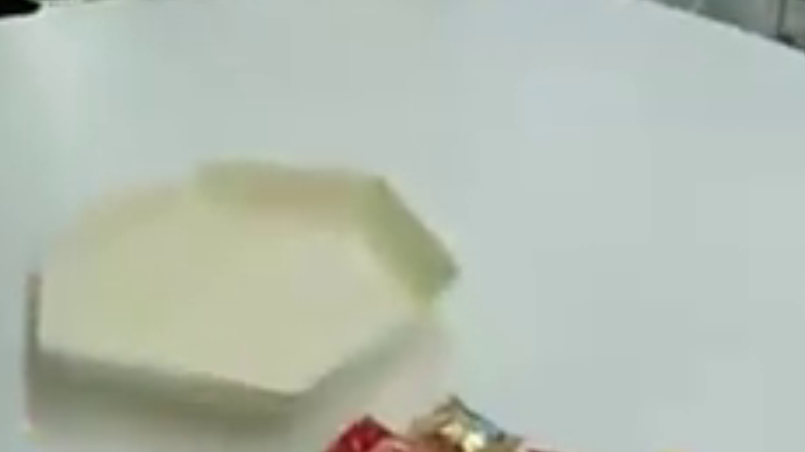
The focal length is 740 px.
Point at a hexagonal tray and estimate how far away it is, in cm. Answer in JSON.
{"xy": [236, 282], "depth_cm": 39.3}
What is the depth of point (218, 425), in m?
0.302
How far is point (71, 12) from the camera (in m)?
1.041
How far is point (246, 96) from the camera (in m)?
0.679
